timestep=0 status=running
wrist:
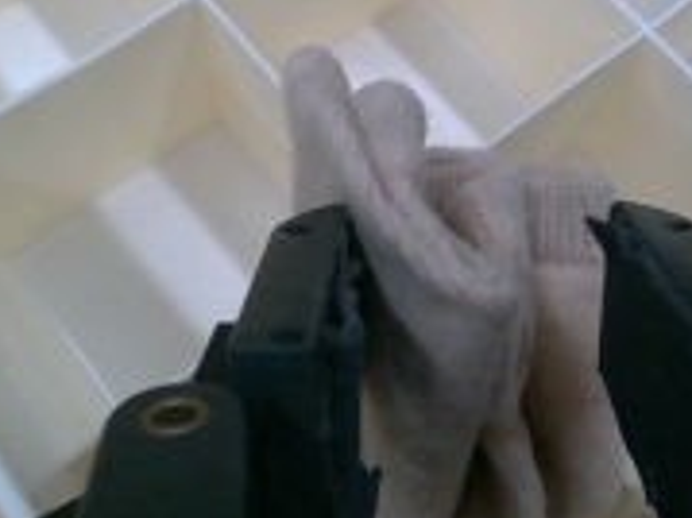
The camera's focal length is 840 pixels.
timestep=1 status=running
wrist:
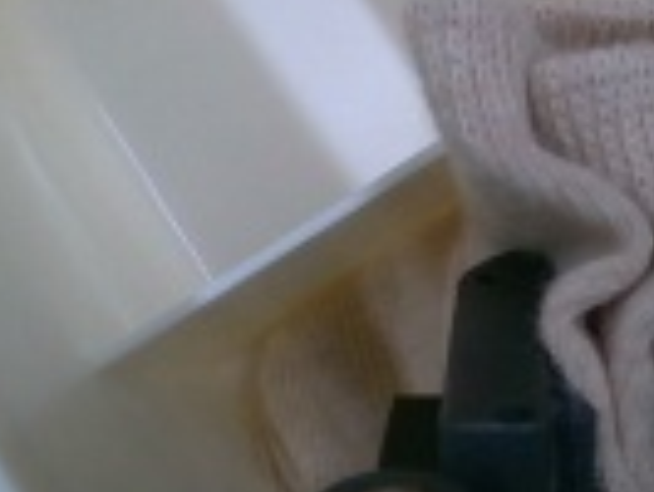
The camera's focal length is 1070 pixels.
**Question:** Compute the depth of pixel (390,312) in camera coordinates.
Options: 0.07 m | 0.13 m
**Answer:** 0.13 m

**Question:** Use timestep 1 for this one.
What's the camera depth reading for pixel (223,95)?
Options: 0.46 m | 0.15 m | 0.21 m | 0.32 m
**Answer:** 0.15 m

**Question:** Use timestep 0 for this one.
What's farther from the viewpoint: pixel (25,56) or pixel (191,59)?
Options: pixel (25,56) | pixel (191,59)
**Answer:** pixel (25,56)

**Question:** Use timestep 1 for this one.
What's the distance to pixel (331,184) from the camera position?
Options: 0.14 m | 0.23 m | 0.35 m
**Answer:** 0.14 m

